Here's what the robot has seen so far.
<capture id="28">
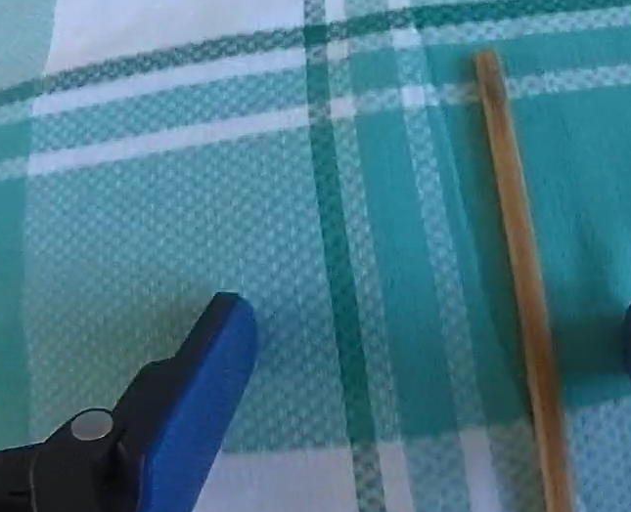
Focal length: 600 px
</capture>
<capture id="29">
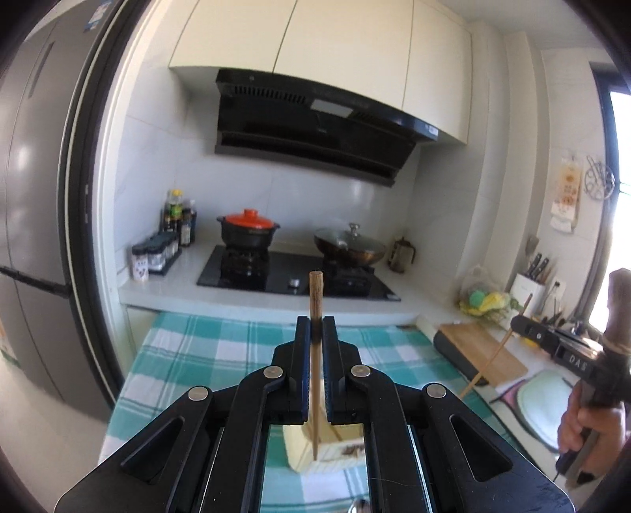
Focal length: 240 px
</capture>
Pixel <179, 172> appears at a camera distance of 98.2cm.
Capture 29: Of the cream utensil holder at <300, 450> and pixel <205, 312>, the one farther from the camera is pixel <205, 312>.
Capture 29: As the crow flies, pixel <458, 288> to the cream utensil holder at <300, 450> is 97.2cm.
